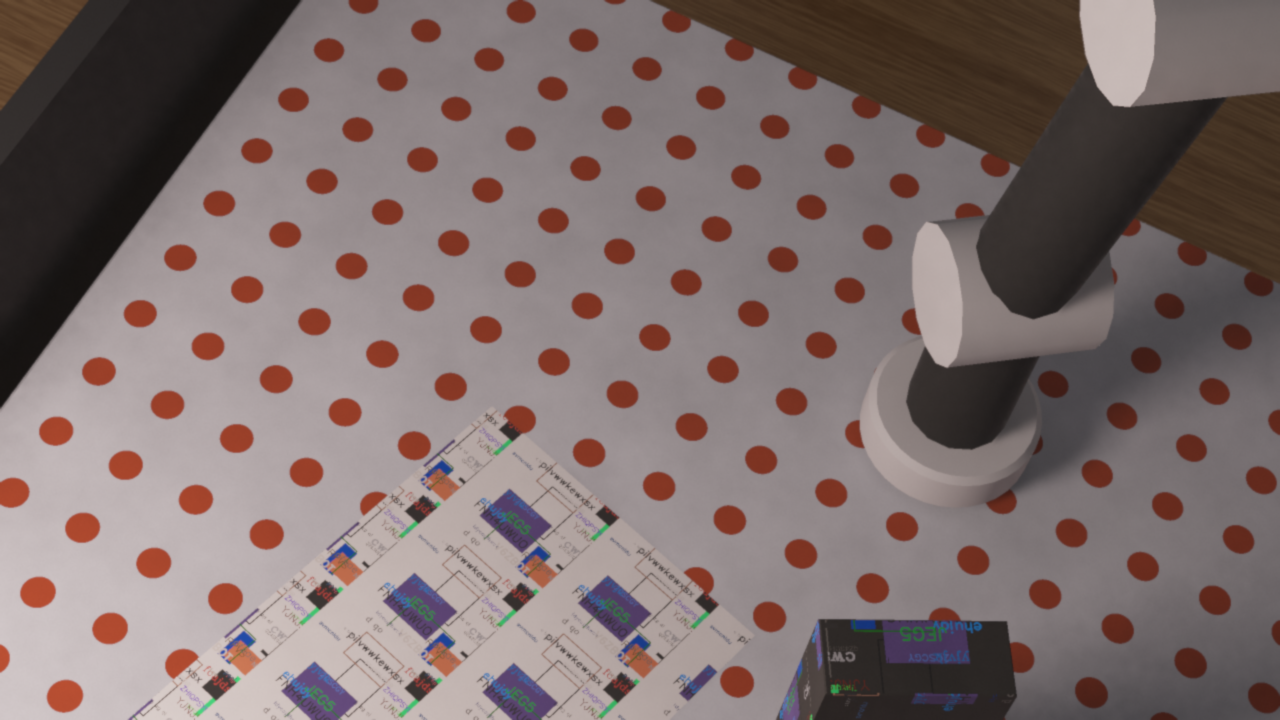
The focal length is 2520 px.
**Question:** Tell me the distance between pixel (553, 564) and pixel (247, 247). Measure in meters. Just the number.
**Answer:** 0.28

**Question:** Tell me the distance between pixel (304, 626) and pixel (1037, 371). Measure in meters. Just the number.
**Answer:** 0.48

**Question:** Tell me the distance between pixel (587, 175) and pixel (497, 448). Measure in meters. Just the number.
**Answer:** 0.21

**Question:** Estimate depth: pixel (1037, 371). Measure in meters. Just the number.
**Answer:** 1.57

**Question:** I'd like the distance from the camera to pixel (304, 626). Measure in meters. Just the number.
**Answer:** 1.42

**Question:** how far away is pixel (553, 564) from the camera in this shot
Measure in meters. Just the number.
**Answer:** 1.46

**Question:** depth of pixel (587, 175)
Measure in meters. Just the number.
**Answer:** 1.60

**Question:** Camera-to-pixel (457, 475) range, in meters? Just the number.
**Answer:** 1.48

